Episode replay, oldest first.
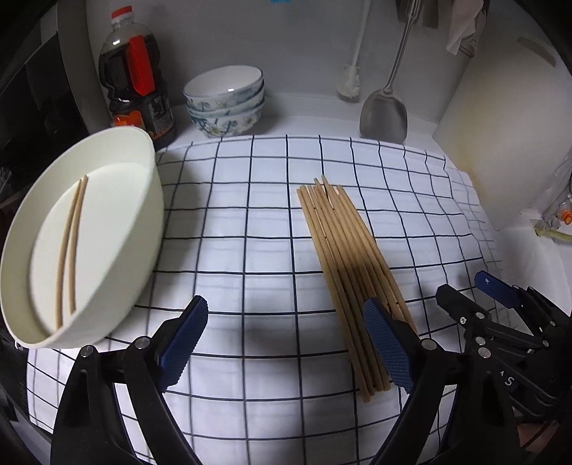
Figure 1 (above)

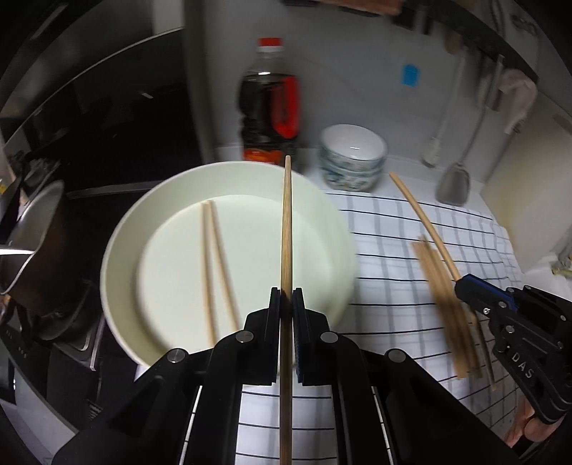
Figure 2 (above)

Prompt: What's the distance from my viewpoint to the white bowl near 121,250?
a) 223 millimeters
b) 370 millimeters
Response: a) 223 millimeters

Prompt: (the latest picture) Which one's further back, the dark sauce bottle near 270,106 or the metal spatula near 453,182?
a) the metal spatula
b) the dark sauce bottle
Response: a) the metal spatula

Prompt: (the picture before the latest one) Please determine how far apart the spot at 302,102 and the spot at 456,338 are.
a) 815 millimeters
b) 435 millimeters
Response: b) 435 millimeters

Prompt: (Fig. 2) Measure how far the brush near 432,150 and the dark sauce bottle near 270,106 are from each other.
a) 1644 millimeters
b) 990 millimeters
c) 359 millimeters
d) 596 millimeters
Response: c) 359 millimeters

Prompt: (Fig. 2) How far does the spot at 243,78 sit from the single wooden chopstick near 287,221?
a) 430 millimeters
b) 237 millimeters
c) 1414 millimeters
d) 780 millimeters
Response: b) 237 millimeters

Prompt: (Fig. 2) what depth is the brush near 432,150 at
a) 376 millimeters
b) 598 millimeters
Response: a) 376 millimeters

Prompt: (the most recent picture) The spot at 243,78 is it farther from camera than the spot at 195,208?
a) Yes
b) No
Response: b) No

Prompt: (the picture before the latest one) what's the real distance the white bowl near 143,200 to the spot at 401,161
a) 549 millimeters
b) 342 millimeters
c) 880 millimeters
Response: b) 342 millimeters

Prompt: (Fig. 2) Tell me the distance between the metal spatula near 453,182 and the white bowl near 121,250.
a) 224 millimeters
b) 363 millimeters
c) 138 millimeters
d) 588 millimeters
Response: d) 588 millimeters

